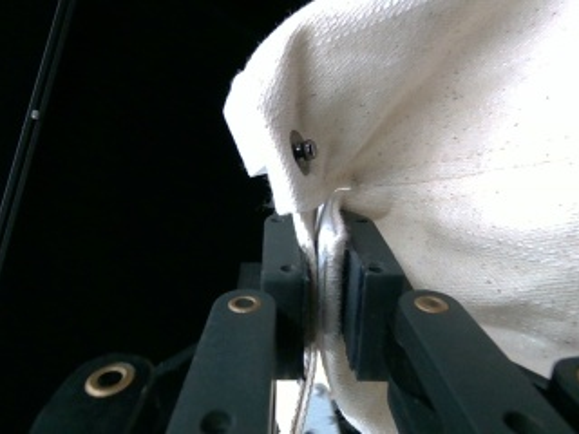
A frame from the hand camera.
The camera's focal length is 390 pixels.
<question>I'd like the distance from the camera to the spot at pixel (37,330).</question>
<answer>Around 94.6 cm.</answer>
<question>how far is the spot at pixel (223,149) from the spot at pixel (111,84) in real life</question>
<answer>Around 33.6 cm, point to point.</answer>
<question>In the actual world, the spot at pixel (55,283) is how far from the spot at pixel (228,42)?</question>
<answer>80.4 cm</answer>
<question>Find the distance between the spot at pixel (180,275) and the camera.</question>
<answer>Somewhere near 110.1 cm.</answer>
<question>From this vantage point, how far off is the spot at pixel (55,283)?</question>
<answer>It's 96.0 cm away.</answer>
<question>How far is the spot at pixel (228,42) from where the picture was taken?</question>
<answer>Roughly 113.2 cm.</answer>
